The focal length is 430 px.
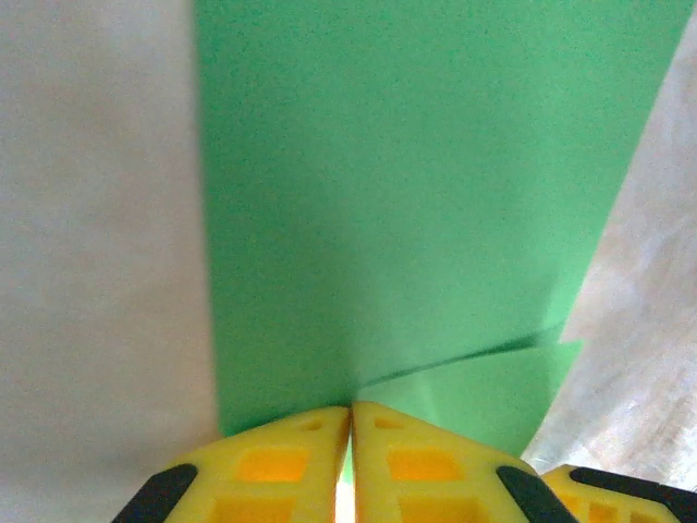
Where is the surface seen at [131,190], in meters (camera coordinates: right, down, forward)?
(-0.026, -0.009, 0.053)

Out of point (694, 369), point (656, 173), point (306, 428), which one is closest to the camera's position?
point (306, 428)

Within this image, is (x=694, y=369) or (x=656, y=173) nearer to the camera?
(x=656, y=173)

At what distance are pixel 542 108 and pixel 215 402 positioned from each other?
0.276ft

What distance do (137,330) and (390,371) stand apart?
5.4 centimetres

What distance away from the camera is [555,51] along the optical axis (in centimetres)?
8.1

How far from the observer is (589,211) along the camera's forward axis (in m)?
0.11

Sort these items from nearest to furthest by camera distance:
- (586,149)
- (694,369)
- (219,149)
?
(219,149)
(586,149)
(694,369)

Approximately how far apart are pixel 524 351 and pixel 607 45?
0.257ft

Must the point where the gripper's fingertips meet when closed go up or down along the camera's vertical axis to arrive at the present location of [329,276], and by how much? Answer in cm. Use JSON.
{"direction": "up", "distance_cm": 3.2}

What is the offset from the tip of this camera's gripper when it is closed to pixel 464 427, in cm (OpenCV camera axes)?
(3.5, 1.2, 2.9)

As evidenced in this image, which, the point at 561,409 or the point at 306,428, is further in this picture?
the point at 561,409

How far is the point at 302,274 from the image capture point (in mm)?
71

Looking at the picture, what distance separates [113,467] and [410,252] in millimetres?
63

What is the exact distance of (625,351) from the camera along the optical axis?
0.17 metres

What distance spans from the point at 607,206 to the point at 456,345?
58mm

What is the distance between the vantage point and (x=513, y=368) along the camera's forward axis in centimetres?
12.3

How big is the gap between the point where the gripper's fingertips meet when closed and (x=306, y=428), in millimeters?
19

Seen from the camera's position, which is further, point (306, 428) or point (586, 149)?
point (586, 149)

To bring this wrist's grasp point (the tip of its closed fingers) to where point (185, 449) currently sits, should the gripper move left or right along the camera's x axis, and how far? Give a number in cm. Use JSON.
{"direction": "left", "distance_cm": 2.8}

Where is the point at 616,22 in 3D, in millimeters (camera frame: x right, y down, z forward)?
(57, -50, 87)

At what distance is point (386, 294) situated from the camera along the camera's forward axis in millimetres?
84

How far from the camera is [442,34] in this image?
0.07 meters

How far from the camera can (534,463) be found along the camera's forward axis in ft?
0.55

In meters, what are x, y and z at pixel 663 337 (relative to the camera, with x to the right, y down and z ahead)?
(0.142, 0.032, 0.187)

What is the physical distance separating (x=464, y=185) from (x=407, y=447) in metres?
0.05

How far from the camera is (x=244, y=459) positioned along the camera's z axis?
68 millimetres
